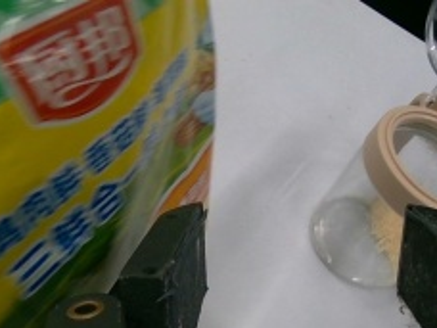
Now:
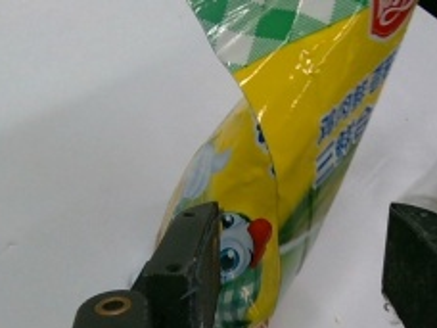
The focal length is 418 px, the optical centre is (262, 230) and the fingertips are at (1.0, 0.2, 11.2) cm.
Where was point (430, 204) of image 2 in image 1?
[352, 205]
